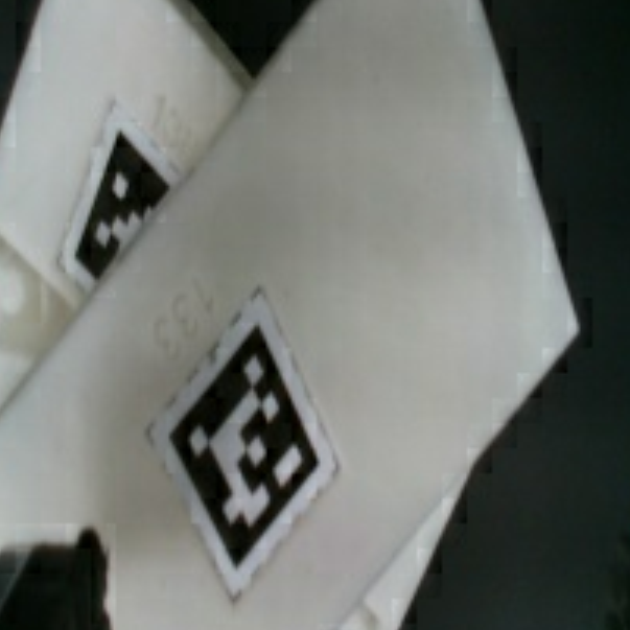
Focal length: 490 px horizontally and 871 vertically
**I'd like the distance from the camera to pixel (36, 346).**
Estimated at 119 mm.

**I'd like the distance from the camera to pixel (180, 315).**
Estimated at 87 mm.

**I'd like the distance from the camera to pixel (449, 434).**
Estimated at 98 mm.

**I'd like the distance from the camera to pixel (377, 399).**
Estimated at 95 mm.

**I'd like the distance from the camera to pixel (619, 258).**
Estimated at 195 mm.

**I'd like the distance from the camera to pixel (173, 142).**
Estimated at 114 mm.

